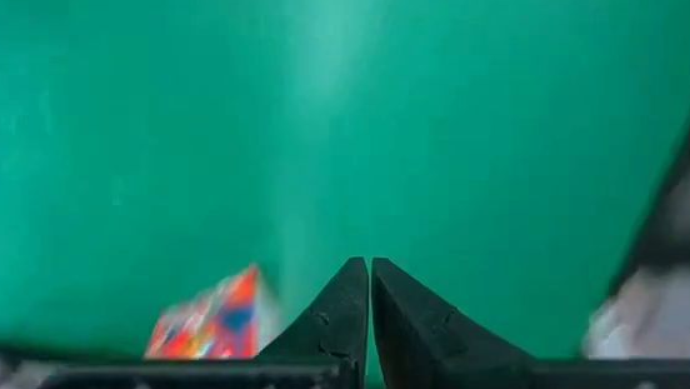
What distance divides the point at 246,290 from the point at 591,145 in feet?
0.903

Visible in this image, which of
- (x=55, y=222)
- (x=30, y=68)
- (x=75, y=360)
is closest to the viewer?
(x=30, y=68)

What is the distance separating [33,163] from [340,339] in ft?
0.831

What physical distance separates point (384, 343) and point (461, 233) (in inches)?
9.19

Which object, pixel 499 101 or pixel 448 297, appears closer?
pixel 499 101

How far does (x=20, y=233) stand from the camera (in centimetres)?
24.0

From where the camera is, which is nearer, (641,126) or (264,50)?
(264,50)

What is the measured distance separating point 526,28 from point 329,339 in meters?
0.283

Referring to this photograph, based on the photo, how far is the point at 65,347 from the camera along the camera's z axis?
0.263 m

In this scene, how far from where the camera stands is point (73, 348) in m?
0.264

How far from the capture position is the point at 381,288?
86 millimetres

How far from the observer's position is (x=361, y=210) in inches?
11.20

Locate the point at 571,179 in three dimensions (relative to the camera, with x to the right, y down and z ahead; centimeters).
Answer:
(17.5, -1.1, 31.7)

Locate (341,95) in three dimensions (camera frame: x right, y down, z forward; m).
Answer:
(-0.002, -0.063, 0.262)

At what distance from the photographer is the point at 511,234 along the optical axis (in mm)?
317

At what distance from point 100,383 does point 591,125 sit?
1.146 ft

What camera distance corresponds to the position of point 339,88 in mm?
260

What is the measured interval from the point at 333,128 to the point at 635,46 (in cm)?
22.9

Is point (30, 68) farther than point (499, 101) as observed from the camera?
No

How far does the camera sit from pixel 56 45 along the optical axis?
0.724ft

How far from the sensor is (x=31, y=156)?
0.758ft

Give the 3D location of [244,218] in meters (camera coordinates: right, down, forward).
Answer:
(-0.067, 0.016, 0.268)

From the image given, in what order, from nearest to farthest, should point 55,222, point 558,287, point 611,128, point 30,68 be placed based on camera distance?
point 30,68 → point 55,222 → point 611,128 → point 558,287
